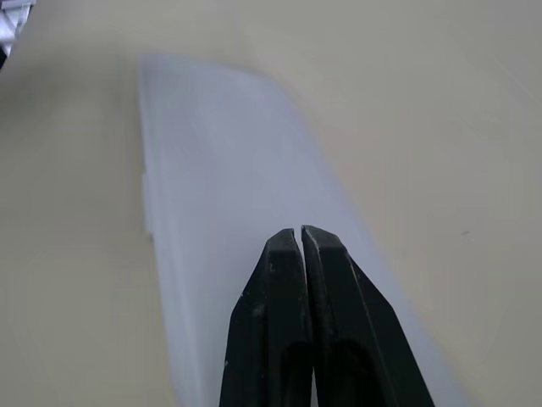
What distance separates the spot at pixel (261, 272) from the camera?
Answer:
7.2 cm.
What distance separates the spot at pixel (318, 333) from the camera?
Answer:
6.3 cm.
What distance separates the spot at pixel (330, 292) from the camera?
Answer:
6.5 cm.
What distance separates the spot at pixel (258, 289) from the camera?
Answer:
6.8 cm.
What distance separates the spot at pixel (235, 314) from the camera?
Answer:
6.5 cm.
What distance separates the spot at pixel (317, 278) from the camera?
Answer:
7.1 cm.
